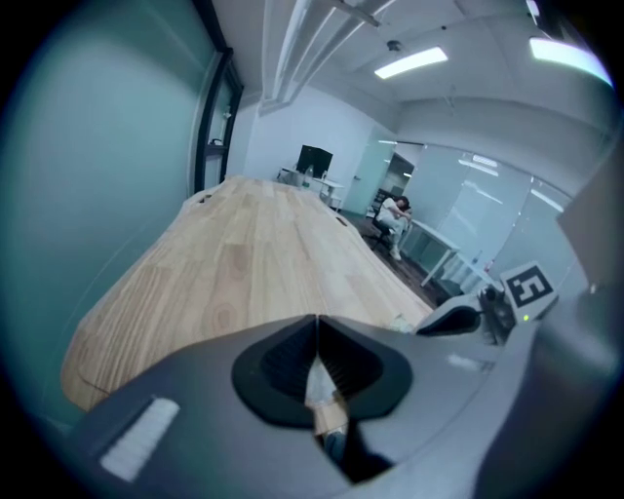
- Can you tell if the seated person is more than 5.7 feet away from the camera? Answer "n/a" if you can't see it.
- Yes
- Which of the two, the spot at (286,150) or the spot at (370,208), is further from the camera?
- The spot at (370,208)
